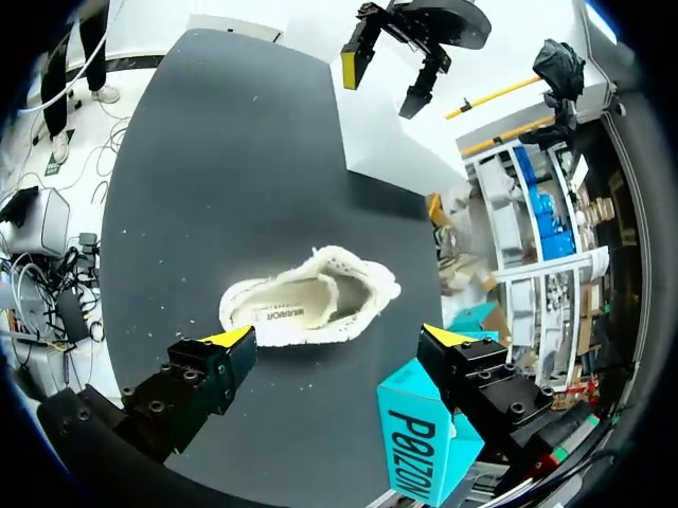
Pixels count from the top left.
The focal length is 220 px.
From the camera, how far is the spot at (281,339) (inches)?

8.8

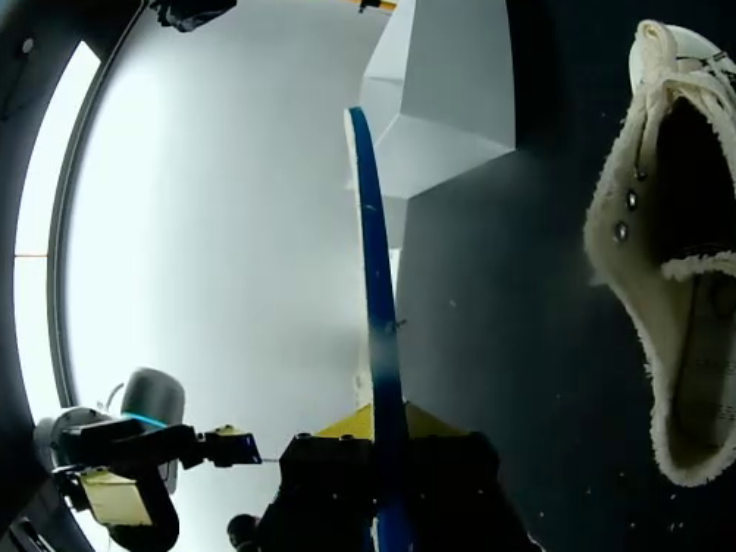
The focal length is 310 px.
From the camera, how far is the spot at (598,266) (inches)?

4.2

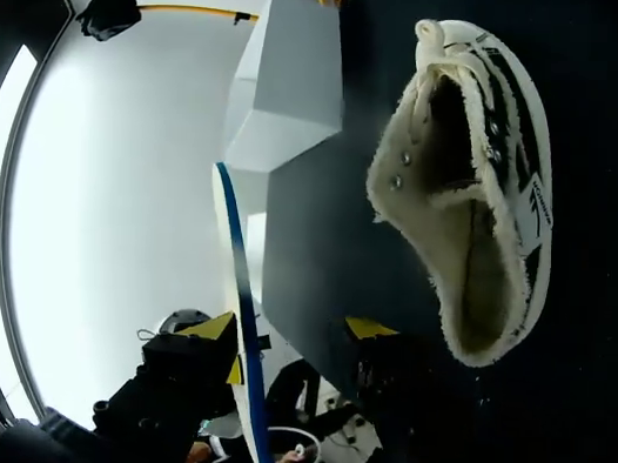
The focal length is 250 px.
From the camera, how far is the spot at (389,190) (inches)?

5.7

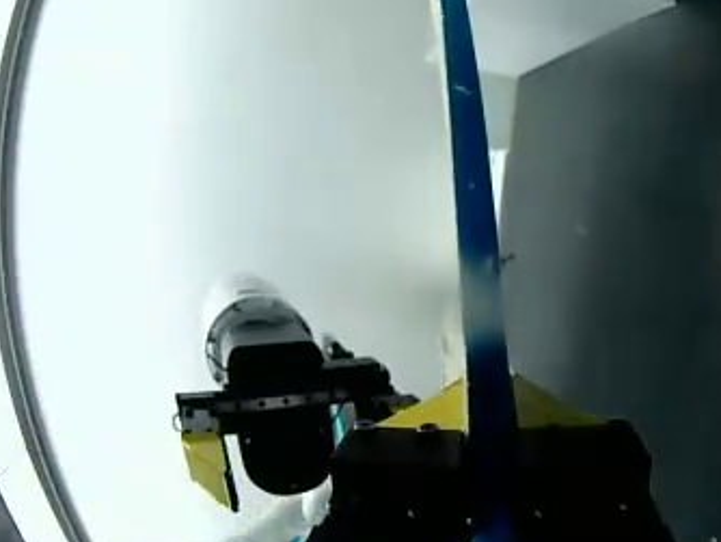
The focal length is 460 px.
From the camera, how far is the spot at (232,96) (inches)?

54.5

